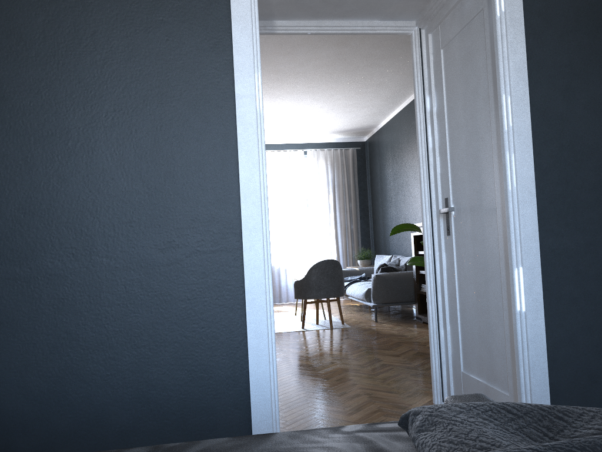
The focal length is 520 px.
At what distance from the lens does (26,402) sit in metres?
1.84

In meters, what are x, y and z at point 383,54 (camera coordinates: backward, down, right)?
(-5.64, -1.95, 0.89)

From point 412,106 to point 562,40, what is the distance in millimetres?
5249

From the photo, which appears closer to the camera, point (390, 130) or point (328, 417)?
point (328, 417)

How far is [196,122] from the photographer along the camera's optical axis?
1956mm

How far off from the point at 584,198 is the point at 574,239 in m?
0.18

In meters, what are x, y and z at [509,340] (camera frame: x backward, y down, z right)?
(-2.29, 0.47, 0.92)

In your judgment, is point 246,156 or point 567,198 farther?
point 567,198

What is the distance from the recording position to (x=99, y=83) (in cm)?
192

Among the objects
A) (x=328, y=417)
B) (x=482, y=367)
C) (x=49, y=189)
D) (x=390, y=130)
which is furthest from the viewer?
(x=390, y=130)

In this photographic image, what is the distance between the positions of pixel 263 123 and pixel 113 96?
558 mm

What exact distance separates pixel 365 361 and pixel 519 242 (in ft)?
7.94

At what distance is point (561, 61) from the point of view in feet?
7.06

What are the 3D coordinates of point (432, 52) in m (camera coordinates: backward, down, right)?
(-2.98, -1.04, 0.75)

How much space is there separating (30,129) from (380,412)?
2.22 metres

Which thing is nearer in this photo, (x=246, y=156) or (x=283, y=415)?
(x=246, y=156)

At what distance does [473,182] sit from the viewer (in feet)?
8.46

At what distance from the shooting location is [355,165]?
9.73 m

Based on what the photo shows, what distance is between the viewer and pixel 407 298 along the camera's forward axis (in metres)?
6.40

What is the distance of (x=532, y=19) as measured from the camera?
7.04 ft

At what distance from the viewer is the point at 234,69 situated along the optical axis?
1952 mm

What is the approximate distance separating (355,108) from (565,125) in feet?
19.1

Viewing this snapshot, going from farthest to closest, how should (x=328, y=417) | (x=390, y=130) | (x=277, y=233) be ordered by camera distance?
(x=277, y=233)
(x=390, y=130)
(x=328, y=417)
